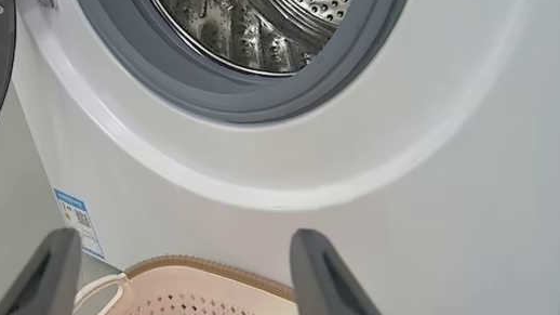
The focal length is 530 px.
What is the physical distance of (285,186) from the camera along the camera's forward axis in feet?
1.647

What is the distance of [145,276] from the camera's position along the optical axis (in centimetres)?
57.9

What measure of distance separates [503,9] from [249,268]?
1.137ft

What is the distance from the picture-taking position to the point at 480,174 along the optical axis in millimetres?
385

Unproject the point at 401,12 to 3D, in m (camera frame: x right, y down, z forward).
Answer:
(0.076, -0.094, 0.379)

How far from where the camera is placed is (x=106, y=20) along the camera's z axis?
52.2cm

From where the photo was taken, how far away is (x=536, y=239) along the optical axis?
0.389 metres

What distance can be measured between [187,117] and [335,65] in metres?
0.176

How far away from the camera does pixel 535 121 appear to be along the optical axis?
0.350m

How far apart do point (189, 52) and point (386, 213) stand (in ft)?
0.924

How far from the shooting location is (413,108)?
401mm

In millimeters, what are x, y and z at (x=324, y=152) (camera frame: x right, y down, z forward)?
(34, -4, 463)

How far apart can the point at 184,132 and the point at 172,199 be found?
82mm

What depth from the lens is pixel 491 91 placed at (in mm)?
354

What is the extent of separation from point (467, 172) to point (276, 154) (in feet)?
0.545

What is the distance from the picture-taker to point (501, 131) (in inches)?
14.30

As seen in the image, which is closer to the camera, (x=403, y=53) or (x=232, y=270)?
(x=403, y=53)

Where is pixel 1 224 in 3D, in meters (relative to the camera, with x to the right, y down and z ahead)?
(-0.528, 0.124, 0.926)

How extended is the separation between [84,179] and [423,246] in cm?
42.5
